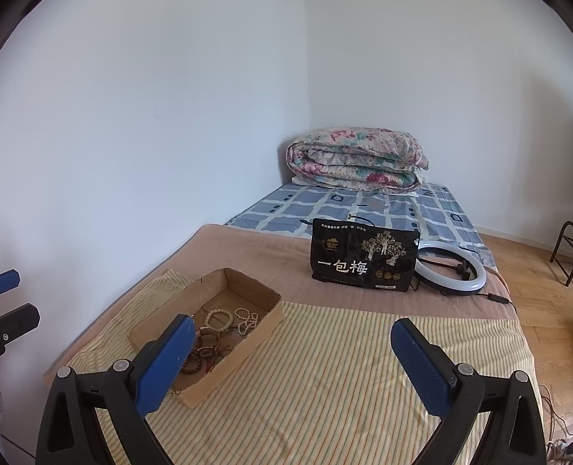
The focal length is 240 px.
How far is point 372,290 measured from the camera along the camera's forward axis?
50.0 centimetres

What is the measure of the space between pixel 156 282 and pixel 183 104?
0.532 m

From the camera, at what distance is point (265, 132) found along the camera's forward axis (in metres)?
1.090

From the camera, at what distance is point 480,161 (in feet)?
3.879

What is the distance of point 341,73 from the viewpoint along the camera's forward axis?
133.6cm

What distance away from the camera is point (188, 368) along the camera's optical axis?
1.069 ft

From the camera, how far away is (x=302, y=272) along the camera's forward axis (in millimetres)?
575

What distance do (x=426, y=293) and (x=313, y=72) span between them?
159.3cm

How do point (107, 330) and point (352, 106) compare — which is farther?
point (352, 106)

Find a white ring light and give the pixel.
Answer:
(454, 275)

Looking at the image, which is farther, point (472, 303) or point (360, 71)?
point (360, 71)

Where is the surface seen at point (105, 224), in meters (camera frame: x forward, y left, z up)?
(0.455, 0.442, 0.029)

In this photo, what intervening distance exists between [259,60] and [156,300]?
1.074 meters

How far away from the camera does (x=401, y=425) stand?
0.221 metres

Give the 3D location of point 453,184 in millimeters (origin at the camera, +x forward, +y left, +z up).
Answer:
(1347, -1172, 363)

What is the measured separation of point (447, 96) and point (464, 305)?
4.765ft

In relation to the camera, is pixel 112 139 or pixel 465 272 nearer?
pixel 112 139

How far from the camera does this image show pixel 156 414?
246 millimetres
